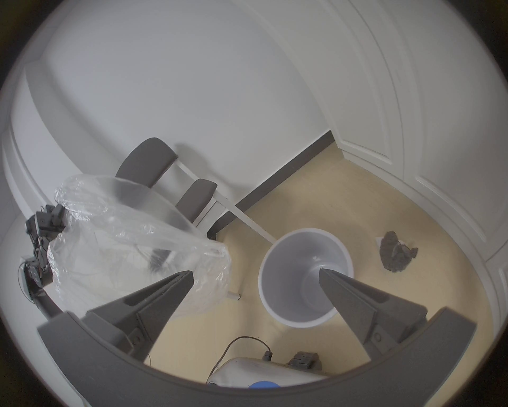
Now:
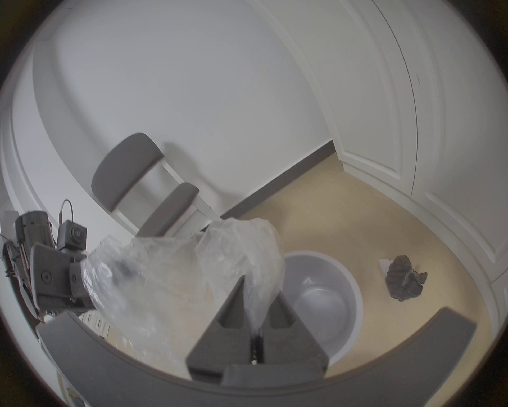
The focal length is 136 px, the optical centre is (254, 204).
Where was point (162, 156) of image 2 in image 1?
[176, 157]
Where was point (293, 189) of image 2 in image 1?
[298, 177]
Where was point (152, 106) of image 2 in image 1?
[160, 111]
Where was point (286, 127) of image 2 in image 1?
[287, 120]
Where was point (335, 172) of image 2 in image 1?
[336, 159]
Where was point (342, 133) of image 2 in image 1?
[338, 124]
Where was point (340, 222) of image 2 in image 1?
[341, 205]
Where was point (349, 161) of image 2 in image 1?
[348, 149]
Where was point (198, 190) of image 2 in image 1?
[216, 185]
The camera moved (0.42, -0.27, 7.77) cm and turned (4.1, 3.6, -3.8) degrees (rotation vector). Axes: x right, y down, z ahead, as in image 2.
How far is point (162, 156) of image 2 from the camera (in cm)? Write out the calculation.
Match in image 1: (176, 157)
Lens distortion: too large to triangulate
Estimated depth ≈ 55.1 cm
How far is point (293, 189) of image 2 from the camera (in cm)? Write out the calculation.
Match in image 1: (298, 177)
Lens distortion: small
Corrected for the turn = (298, 177) rotated by (-4.1, -3.6, 3.8) degrees = (290, 190)
Disparity in x = 290 − 293 = -3 px, too small to triangulate
Estimated depth ≈ 81.2 cm
